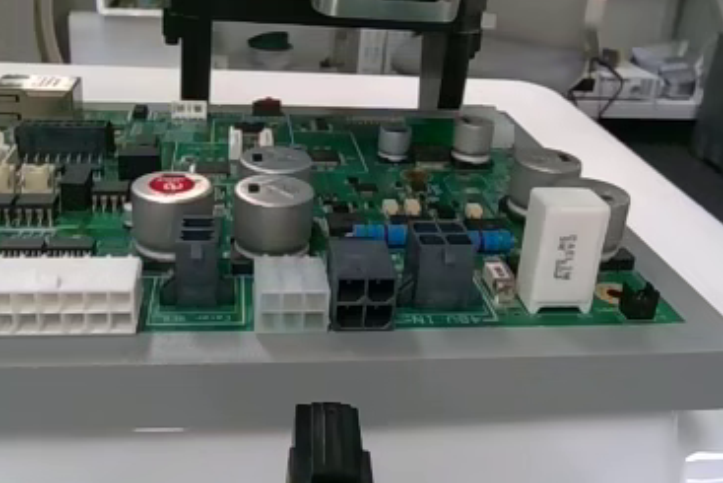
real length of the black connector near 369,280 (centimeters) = 1.9
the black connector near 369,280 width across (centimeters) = 1.3
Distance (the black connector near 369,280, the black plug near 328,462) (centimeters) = 4.4
